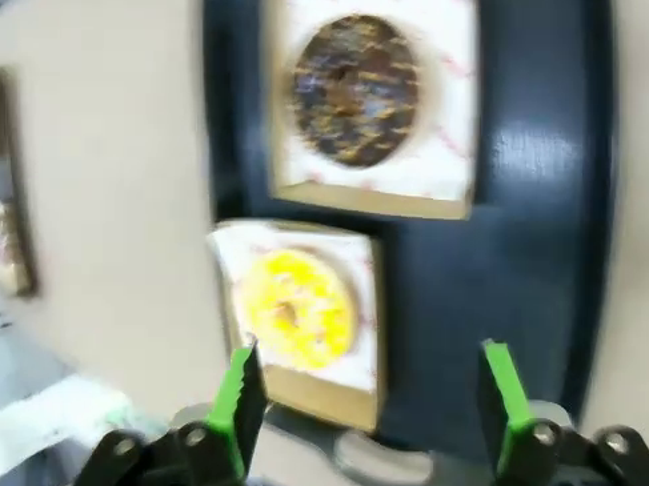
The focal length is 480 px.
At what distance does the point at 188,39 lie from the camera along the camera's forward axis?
382 millimetres

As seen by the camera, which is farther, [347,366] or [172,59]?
[172,59]

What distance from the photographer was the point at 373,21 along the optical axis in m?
0.257

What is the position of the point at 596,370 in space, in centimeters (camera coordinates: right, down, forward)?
(17.1, 8.2, 26.5)

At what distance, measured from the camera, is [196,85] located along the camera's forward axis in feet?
1.281

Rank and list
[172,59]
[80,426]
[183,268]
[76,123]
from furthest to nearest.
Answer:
[80,426], [76,123], [183,268], [172,59]

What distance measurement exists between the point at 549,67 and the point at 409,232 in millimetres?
137

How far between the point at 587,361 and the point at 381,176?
0.552ft

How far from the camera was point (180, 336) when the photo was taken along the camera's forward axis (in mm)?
499

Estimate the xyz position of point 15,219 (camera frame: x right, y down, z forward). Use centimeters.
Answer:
(-50.6, -3.6, 67.8)

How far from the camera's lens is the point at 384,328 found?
13.28 inches

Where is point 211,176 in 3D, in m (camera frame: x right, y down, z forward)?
(-0.089, -0.052, 0.371)

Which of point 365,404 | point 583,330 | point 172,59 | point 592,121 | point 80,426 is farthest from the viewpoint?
point 80,426

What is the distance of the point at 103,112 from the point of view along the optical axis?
47.8 centimetres

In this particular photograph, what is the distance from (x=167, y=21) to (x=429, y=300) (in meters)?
0.328

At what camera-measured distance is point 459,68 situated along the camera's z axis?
25.6 cm

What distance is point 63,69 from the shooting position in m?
0.510

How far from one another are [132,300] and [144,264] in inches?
2.47

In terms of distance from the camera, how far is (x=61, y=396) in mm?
871

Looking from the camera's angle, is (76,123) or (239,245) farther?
(76,123)

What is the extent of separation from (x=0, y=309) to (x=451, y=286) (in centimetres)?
447.4

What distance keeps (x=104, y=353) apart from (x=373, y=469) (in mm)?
439

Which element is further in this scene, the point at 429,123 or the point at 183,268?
the point at 183,268
